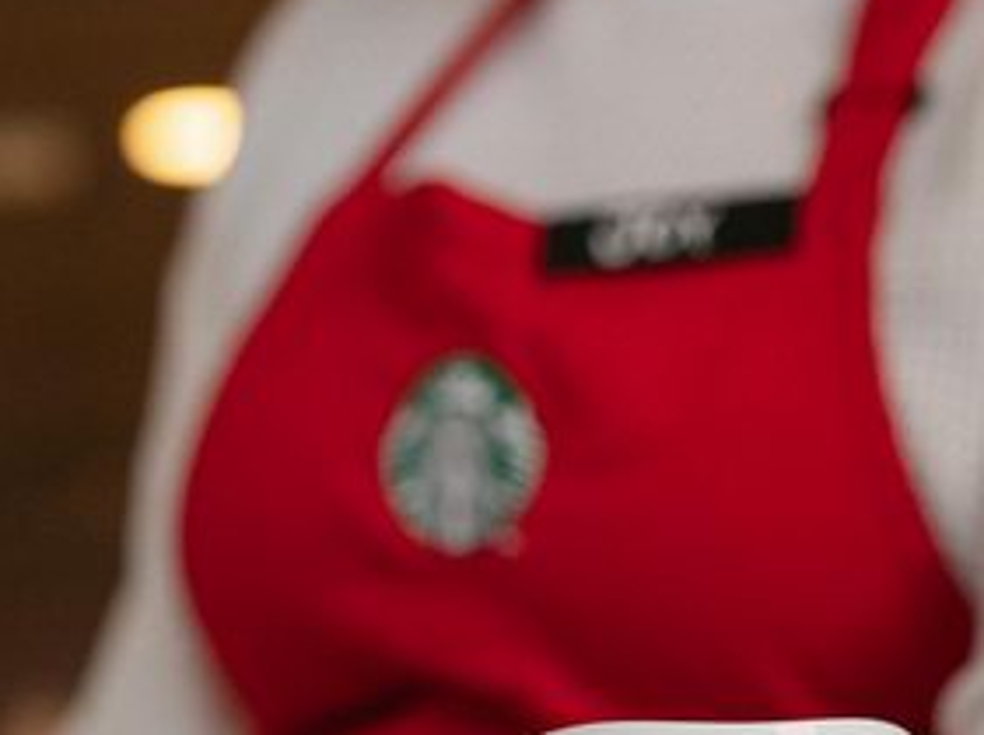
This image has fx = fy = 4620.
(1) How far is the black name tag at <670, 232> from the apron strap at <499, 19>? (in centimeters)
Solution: Roughly 17.7 cm
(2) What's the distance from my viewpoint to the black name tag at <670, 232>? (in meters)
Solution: Roughly 1.288 m
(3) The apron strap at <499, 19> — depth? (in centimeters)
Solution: Roughly 143.8 cm
